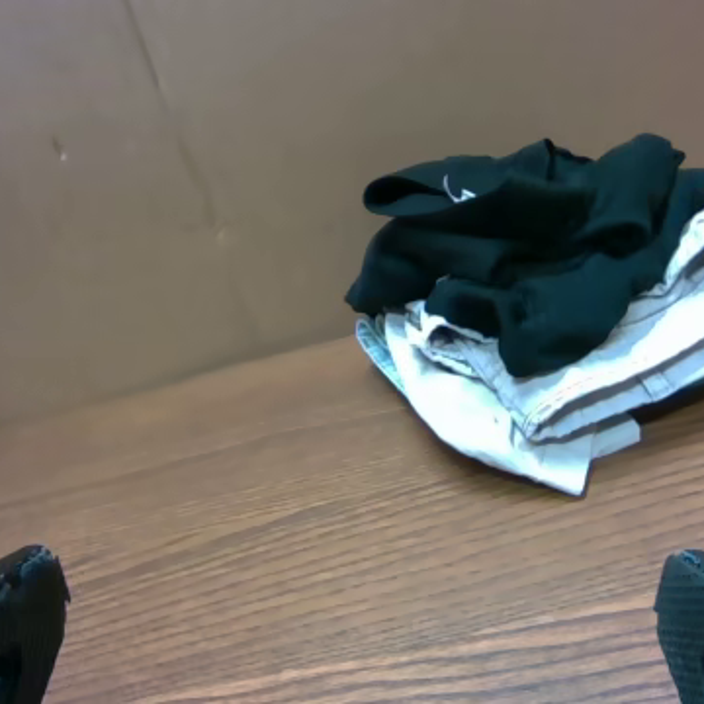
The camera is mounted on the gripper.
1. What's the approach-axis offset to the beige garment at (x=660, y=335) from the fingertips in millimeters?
Along where the gripper points, the separation between its tips and the beige garment at (x=660, y=335) is 260 mm.
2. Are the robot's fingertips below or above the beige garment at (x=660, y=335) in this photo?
The robot's fingertips appear below the beige garment at (x=660, y=335) in the photo.
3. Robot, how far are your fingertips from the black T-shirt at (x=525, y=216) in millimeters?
Distance from the fingertips to the black T-shirt at (x=525, y=216): 327 mm.
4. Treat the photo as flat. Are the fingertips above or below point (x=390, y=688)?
In the photo, the fingertips are above point (x=390, y=688).
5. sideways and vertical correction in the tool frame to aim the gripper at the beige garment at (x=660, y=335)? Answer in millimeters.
The sideways and vertical offset from the gripper's axis to the beige garment at (x=660, y=335) is 169 mm right and 71 mm down.
